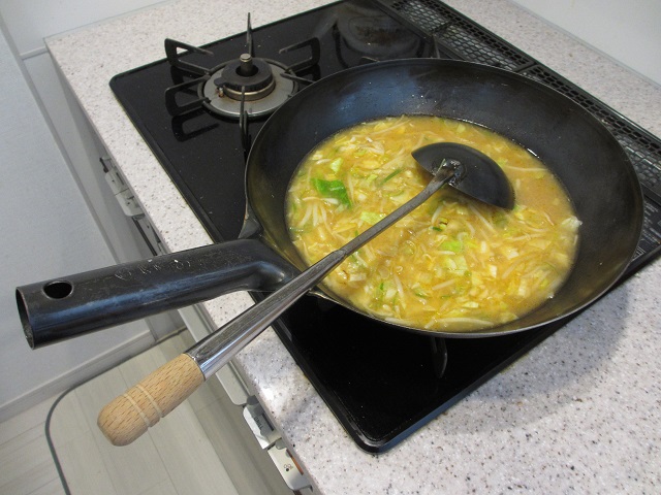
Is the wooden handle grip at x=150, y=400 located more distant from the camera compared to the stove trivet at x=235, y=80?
no
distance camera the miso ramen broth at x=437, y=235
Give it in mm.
Maybe 769 millimetres.
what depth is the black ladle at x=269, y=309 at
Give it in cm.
That's 59.3 centimetres.
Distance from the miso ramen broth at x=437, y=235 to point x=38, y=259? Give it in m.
Best guess: 0.574 metres.
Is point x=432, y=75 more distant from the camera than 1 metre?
no
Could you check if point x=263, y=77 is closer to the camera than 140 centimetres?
yes
